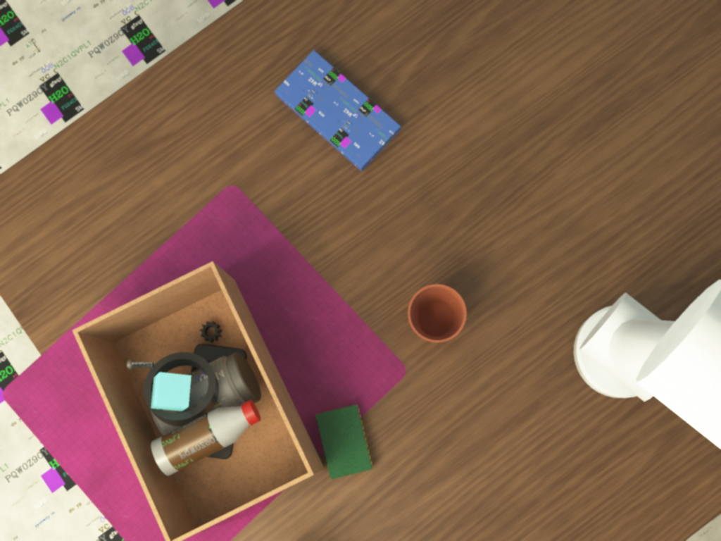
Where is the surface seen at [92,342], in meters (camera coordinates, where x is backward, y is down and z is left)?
(-1.380, 0.096, 0.356)

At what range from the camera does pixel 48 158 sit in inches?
60.91

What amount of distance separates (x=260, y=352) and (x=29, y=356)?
97.0 centimetres

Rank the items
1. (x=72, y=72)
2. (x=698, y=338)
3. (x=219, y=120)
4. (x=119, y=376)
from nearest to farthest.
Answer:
(x=698, y=338), (x=119, y=376), (x=219, y=120), (x=72, y=72)

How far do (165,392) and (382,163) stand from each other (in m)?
0.47

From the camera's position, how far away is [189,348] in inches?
58.69

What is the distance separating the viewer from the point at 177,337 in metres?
1.49

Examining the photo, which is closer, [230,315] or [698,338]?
[698,338]

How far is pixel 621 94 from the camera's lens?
4.989ft

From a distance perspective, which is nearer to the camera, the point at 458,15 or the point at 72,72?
the point at 458,15

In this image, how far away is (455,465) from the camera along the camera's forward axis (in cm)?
145.2

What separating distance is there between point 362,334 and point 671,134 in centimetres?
53.4

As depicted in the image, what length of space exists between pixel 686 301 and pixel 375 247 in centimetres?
44.7

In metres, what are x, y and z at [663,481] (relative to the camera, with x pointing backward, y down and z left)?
(-1.436, 0.291, -0.419)

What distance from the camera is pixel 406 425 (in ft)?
4.80

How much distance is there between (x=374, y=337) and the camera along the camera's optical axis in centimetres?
148.3

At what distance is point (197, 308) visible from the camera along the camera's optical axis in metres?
1.50

